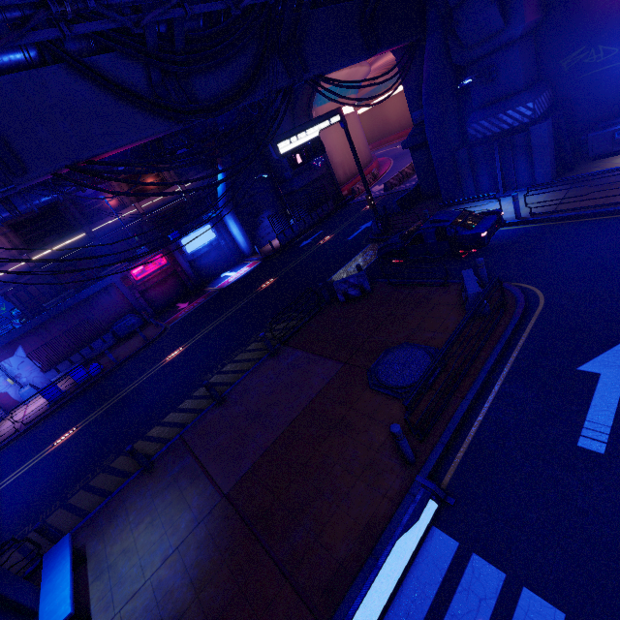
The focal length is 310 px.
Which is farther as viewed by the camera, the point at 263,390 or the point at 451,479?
the point at 263,390

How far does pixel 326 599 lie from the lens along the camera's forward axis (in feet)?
16.9

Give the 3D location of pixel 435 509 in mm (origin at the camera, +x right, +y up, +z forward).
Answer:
(2294, -3640, 5668)

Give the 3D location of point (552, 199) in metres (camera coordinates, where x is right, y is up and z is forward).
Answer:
(10.38, 4.74, 13.26)

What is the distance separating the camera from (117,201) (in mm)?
30594

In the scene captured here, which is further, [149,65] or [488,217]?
[488,217]

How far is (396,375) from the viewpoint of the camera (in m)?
8.52

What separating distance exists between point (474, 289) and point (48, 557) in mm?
13075

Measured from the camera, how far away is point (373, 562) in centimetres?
529

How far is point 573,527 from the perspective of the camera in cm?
471

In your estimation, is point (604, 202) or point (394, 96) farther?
point (394, 96)

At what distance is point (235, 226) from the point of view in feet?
97.0

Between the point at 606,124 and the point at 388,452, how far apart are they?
17746mm

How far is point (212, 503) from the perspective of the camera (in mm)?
7785

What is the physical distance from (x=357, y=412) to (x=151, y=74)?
10.7 meters

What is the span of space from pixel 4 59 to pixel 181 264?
72.8 ft

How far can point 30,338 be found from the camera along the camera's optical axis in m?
22.8

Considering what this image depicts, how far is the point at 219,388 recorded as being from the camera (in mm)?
12641

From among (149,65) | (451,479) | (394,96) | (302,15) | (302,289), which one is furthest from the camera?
(394,96)

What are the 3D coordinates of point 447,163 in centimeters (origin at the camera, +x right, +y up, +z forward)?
(746, 799, 1688)

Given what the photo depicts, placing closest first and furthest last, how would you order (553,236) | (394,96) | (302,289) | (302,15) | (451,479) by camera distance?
(451,479) < (302,15) < (553,236) < (302,289) < (394,96)

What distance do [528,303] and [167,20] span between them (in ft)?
43.3

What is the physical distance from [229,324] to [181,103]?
1150cm
